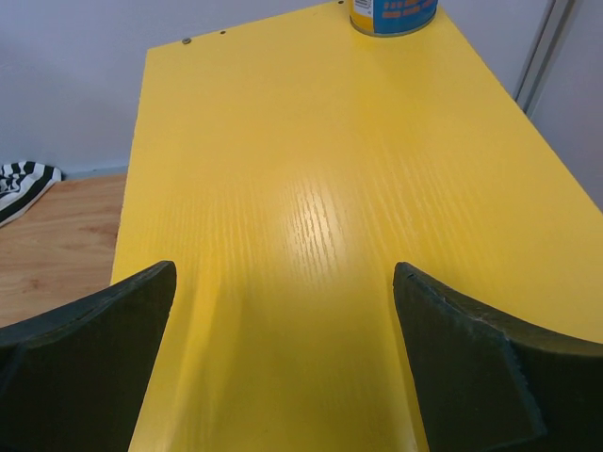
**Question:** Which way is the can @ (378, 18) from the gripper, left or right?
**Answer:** To reach the can @ (378, 18), the hand has to go right.

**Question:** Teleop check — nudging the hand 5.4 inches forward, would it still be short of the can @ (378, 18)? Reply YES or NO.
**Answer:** YES

